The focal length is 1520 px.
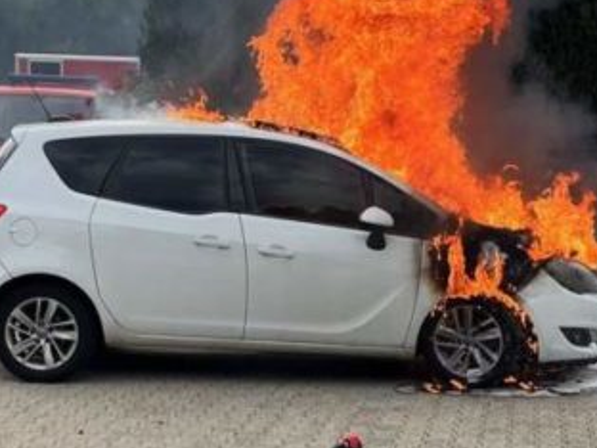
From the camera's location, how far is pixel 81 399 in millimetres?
9033

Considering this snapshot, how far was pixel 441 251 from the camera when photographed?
9368 mm

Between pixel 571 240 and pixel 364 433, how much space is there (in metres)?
2.71

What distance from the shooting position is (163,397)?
9.13 m

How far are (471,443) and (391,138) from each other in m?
3.83

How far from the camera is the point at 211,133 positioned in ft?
31.6

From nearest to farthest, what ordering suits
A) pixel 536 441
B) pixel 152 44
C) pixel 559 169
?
pixel 536 441
pixel 559 169
pixel 152 44

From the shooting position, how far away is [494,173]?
1206 cm

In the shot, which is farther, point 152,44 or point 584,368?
point 152,44

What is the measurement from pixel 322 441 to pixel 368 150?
3.80m

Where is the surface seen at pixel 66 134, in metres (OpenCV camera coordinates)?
(-1.51, -0.58, 9.77)

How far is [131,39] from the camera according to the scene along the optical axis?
5914 cm

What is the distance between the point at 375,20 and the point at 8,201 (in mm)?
3652

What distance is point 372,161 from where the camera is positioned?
1062 cm

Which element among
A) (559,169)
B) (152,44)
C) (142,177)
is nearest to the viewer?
(142,177)

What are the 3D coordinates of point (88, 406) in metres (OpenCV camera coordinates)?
(-1.23, 1.07, 8.79)

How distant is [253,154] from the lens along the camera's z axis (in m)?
9.59

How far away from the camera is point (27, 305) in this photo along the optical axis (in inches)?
377

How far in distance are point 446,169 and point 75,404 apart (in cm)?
365

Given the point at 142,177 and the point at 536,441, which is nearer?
the point at 536,441

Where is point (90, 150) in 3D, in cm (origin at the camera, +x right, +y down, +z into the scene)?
(-134, -47, 971)

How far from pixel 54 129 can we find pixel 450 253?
106 inches
